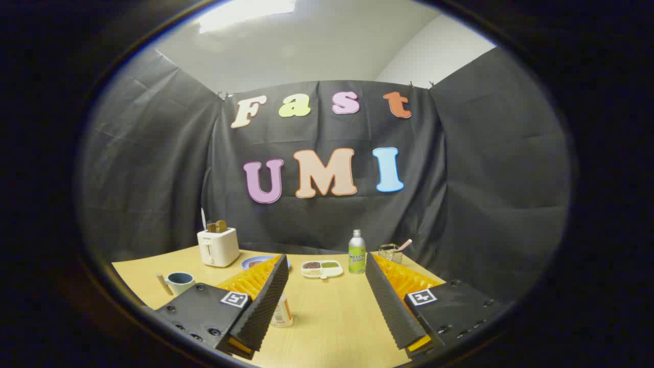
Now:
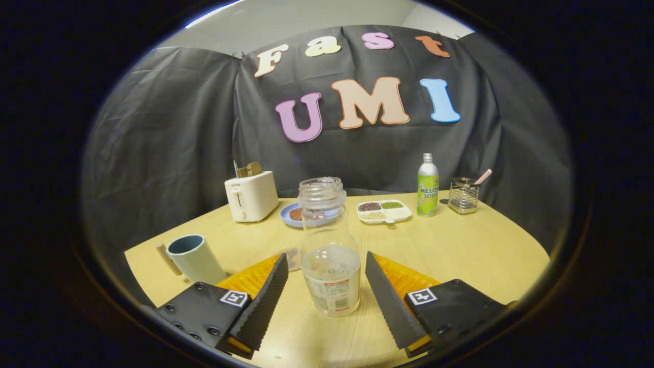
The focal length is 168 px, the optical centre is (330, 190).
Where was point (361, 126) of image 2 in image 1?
[314, 196]
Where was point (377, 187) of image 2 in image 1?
[326, 246]
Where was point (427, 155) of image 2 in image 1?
[356, 232]
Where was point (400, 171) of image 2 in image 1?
[343, 235]
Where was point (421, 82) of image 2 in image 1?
[373, 151]
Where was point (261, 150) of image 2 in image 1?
[226, 204]
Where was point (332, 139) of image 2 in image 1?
[288, 204]
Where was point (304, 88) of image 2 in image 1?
[271, 152]
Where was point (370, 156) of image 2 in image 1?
[319, 221]
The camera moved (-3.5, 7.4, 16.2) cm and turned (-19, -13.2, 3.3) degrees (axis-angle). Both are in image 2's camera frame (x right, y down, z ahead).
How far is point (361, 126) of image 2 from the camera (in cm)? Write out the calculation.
Same point in image 1: (314, 196)
Lens distortion: too large to triangulate
Depth by eye ≈ 76.1 cm
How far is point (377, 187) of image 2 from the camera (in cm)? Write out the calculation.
Same point in image 1: (326, 246)
Lens distortion: too large to triangulate
Depth by eye ≈ 81.9 cm
